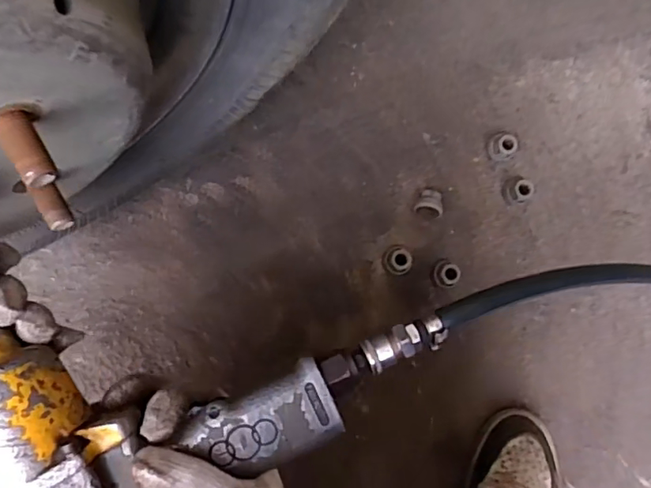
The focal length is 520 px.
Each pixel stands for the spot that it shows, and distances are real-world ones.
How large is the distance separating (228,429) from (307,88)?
1.346 ft

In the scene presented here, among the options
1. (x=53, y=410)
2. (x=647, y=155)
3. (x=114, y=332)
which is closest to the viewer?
(x=53, y=410)

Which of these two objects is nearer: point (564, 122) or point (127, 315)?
point (127, 315)

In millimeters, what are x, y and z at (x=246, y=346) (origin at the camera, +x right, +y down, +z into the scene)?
(-86, 110, 566)

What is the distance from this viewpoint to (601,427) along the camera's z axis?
599 mm

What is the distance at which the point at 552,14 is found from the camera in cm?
60.9

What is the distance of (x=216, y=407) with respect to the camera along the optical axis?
0.977ft

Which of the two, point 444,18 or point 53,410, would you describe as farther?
point 444,18

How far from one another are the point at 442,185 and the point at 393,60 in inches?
6.05

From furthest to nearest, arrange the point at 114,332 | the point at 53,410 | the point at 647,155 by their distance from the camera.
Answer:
1. the point at 647,155
2. the point at 114,332
3. the point at 53,410

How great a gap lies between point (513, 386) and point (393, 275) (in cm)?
19.1

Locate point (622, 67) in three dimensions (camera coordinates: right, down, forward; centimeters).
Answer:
(35.3, -21.0, 62.4)

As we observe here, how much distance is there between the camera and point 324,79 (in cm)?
59.4

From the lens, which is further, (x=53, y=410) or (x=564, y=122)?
(x=564, y=122)

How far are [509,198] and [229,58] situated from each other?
38.7 cm

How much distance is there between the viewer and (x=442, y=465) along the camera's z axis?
583 mm

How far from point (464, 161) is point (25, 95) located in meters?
0.493

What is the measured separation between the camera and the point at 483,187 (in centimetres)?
61.0

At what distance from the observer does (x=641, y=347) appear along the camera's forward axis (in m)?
0.615

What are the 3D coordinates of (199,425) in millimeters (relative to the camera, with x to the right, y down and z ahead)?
(-71, 102, 294)

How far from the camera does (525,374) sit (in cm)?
60.2

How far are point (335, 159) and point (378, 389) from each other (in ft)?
0.855

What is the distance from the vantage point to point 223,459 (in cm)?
29.2
